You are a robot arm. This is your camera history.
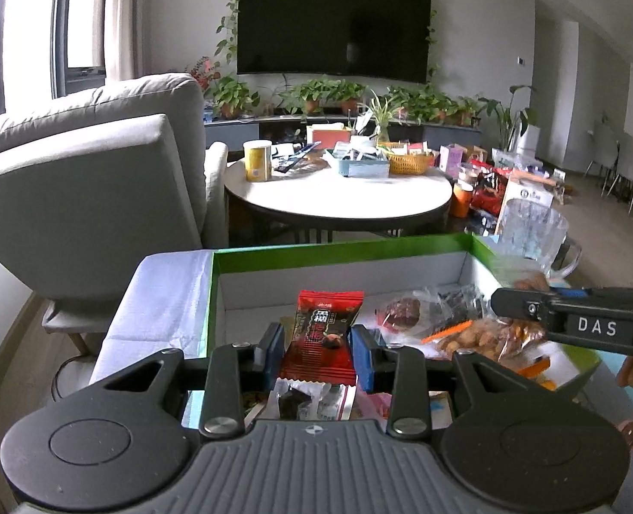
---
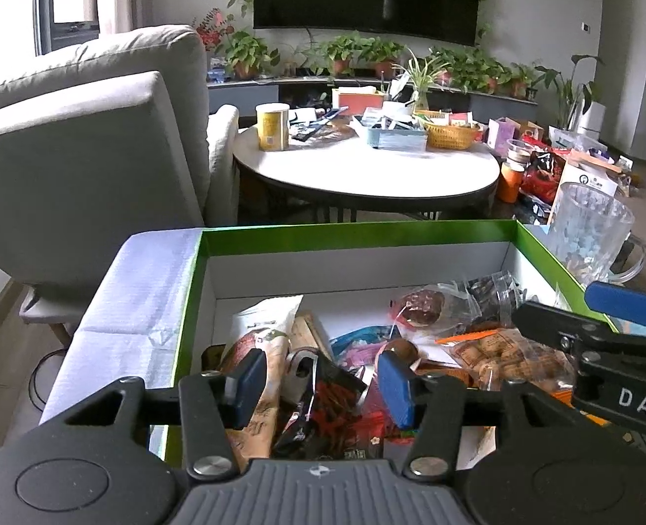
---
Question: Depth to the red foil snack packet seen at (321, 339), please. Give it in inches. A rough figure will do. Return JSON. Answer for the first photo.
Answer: {"value_in": 6}

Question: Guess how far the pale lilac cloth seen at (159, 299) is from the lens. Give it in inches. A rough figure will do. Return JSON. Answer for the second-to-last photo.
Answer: {"value_in": 13}

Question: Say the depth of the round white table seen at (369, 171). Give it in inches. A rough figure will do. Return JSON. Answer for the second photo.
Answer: {"value_in": 33}

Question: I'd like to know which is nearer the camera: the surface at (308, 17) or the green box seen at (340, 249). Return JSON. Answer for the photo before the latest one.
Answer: {"value": "green box seen at (340, 249)"}

